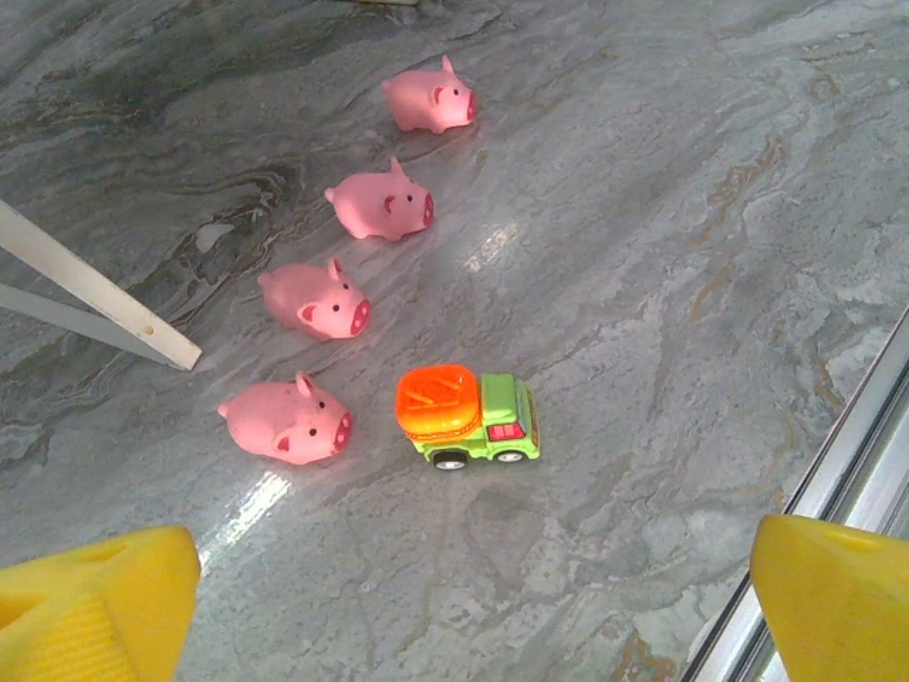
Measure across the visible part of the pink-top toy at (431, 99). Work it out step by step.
Physical span ≈ 4.2 cm
Edge pixels: (392, 115), (465, 86)
Apparent span = √((465 - 392)² + (115 - 86)²) = 79 px
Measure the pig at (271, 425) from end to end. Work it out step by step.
Physical span ≈ 4.5 cm
Edge pixels: (231, 436), (344, 407)
Apparent span = √((344 - 231)² + (436 - 407)²) = 117 px
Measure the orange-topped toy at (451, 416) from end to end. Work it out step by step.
Physical span ≈ 5.0 cm
Edge pixels: (399, 423), (533, 407)
Apparent span = √((533 - 399)² + (423 - 407)²) = 135 px
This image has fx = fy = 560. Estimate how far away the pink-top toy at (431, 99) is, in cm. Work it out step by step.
Depth = focal length · physical span / apparent span = 560 · 4.2 / 79 = 29.8 cm
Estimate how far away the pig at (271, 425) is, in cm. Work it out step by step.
Depth = focal length · physical span / apparent span = 560 · 4.5 / 117 = 21.5 cm
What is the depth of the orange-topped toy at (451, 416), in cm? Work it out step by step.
Depth = focal length · physical span / apparent span = 560 · 5.0 / 135 = 20.7 cm
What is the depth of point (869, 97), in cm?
26.8
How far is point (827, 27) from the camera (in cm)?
29.5
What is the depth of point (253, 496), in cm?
22.6
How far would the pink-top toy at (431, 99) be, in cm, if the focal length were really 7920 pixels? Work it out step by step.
Depth = focal length · physical span / apparent span = 7920 · 4.2 / 79 = 421.1 cm
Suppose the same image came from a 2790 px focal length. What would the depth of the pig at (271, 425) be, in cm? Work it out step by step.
Depth = focal length · physical span / apparent span = 2790 · 4.5 / 117 = 107.3 cm
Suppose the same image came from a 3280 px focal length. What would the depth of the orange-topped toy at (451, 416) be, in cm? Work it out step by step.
Depth = focal length · physical span / apparent span = 3280 · 5.0 / 135 = 121.5 cm
